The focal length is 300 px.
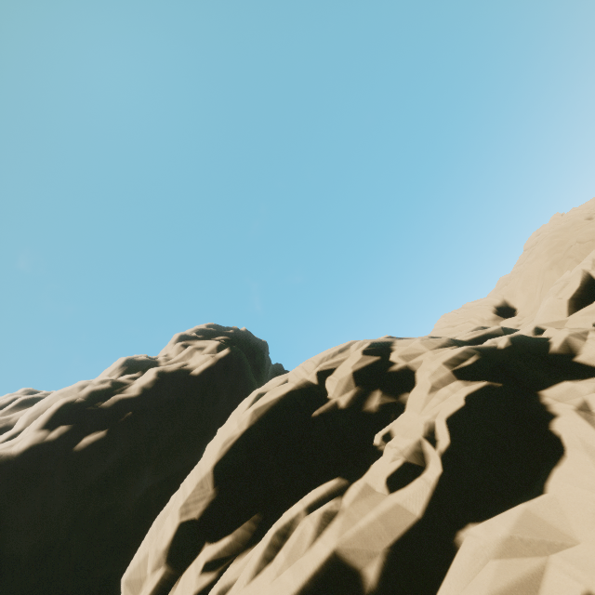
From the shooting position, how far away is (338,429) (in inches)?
483

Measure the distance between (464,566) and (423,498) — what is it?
1647mm

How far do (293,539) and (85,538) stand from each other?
20.1m

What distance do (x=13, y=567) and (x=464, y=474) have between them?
2664 cm

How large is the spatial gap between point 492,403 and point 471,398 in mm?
766

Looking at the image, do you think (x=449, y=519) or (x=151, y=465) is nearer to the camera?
(x=449, y=519)

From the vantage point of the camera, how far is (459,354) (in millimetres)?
12195

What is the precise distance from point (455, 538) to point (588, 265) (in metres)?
15.1

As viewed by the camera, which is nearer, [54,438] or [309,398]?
[309,398]

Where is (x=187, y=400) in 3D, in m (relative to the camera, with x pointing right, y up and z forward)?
(-10.35, -9.65, 27.95)

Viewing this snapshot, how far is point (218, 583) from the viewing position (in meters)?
8.41

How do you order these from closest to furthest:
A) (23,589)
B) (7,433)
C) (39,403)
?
(23,589), (7,433), (39,403)

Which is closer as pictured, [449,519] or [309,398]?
[449,519]

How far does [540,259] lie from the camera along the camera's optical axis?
82.5 feet

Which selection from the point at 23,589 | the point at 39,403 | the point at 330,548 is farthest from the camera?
the point at 39,403

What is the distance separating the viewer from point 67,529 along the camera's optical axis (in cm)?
2002

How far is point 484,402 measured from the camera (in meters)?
10.6

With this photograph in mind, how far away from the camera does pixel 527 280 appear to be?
85.9ft

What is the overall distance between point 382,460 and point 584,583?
4992mm

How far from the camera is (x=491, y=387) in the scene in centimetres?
1103

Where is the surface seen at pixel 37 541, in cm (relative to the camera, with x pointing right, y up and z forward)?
(-1695, -1592, 1941)

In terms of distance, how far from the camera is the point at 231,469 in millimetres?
11211

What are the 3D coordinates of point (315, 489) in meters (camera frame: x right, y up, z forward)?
(0.61, -6.41, 9.93)
